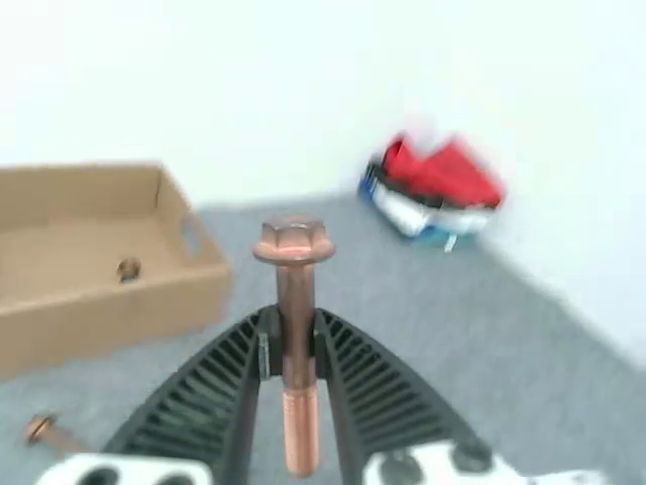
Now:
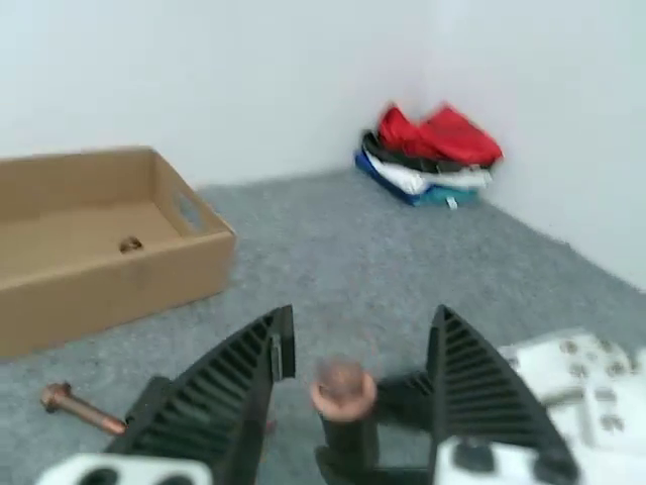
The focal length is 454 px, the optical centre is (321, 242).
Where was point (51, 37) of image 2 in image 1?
[72, 53]
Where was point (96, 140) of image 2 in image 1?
[106, 154]
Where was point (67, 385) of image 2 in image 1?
[50, 416]
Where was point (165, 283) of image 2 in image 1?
[158, 315]
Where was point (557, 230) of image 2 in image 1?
[550, 285]
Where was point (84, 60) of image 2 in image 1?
[102, 77]
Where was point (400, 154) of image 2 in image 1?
[404, 186]
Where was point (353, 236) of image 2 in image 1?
[349, 273]
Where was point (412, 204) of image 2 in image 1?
[411, 242]
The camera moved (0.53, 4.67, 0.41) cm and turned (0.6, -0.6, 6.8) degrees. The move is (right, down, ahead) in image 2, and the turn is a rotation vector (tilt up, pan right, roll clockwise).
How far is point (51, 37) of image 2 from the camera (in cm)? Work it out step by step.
In image 1: (72, 53)
Lens distortion: small
With the camera's turn undone = (72, 53) rotated by (-0.6, 0.6, -6.8) degrees = (59, 90)
Parallax in y = 90 - 37 = 53 px
Pixels from centre = 90 - 242 = -152 px
Depth = (focal length * move down - pixels from centre * move ahead) / parallax = (454 * 4.67 - (-152) * 0.41) / 53 = (2120.18 - (-62.32)) / 53 = 2182.5 / 53 = 41.2 cm
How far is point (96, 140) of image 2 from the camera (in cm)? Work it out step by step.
In image 1: (106, 154)
Lens distortion: small
With the camera's turn undone = (106, 154) rotated by (-0.6, 0.6, -6.8) degrees = (104, 185)
Parallax in y = 185 - 140 = 45 px
Pixels from centre = 185 - 242 = -57 px
Depth = (focal length * move down - pixels from centre * move ahead) / parallax = (454 * 4.67 - (-57) * 0.41) / 45 = (2120.18 - (-23.37)) / 45 = 2143.55 / 45 = 47.6 cm
